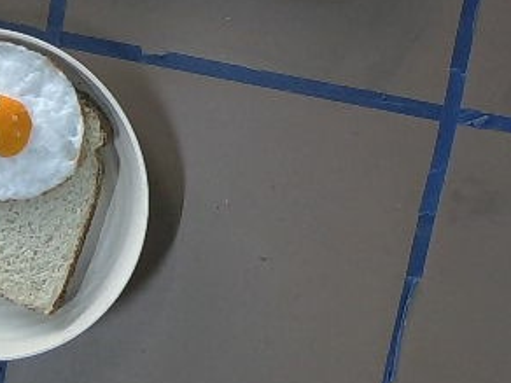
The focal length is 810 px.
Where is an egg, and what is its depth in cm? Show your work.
Location: (7, 118)
Edges: (7, 42), (7, 198)
Apparent span = 198 − 42 = 156 px
Real span ≈ 9.0 cm
Depth = focal length × real span / apparent span = 810 × 9.0 / 156 = 46.7 cm
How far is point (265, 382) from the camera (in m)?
0.505
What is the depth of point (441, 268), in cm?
49.2
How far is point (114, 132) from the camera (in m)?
0.482
